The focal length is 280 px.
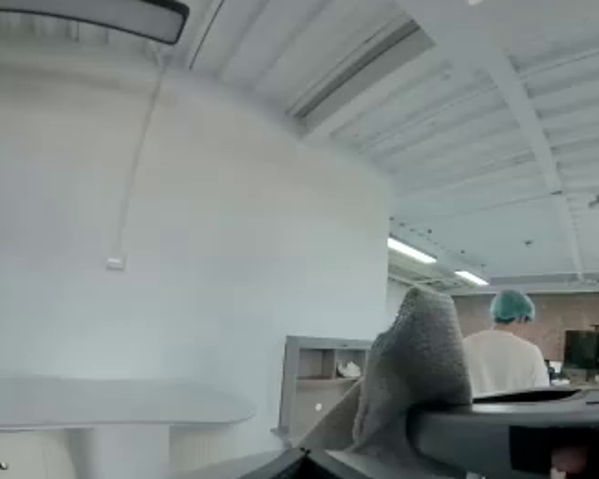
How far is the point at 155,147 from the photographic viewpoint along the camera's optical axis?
4.898 ft

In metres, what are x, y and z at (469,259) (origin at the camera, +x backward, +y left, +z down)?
(-4.430, -2.952, 0.230)

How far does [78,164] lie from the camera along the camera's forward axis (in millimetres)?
1245

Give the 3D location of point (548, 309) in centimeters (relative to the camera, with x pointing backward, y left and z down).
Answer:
(-413.9, -478.2, 104.0)

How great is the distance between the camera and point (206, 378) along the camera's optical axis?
1332mm

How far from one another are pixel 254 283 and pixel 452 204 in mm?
2526

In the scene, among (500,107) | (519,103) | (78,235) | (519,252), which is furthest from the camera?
(519,252)

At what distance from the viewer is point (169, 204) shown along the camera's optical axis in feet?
4.83

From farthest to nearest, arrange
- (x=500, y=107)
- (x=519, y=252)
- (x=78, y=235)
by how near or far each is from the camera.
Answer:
(x=519, y=252) > (x=500, y=107) > (x=78, y=235)

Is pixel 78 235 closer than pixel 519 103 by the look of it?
Yes

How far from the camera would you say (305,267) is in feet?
6.16

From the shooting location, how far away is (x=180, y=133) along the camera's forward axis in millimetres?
1598

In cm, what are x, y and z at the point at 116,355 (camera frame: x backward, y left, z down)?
(-112.5, 90.0, 51.4)

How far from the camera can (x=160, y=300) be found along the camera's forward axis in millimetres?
1318

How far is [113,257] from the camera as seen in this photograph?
4.078 feet

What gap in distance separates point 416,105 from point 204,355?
2132 mm

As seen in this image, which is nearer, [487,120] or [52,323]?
[52,323]

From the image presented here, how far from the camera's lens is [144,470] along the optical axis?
3.310ft

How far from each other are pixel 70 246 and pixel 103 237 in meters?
0.17

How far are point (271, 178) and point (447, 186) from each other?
1.87m

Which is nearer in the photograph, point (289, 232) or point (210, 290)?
point (210, 290)

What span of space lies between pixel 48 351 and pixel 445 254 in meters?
4.91

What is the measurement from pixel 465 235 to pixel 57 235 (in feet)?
14.10
